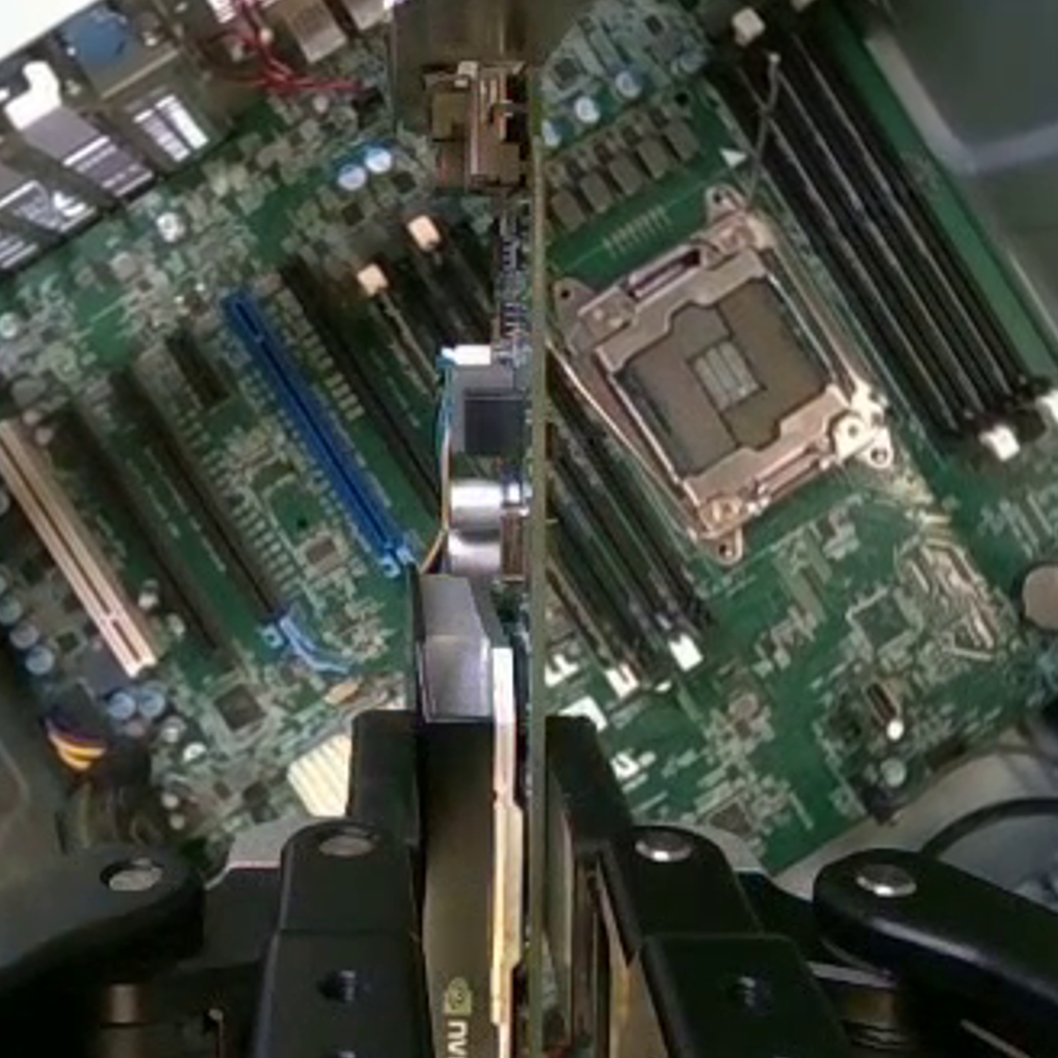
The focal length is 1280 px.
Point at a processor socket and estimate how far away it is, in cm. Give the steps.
Position in the image: (711, 356)
Edge pixels: (653, 264), (792, 489)
Apparent span = sqrt((792 - 653)**2 + (489 - 264)**2) = 264 px
True span ~ 8.1 cm
Depth = focal length * true span / apparent span = 1280 * 8.1 / 264 = 39.3 cm
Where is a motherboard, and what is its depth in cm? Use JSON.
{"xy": [846, 527], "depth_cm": 39.4}
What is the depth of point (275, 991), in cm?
8.8
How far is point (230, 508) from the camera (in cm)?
39.1
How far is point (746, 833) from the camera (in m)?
0.40
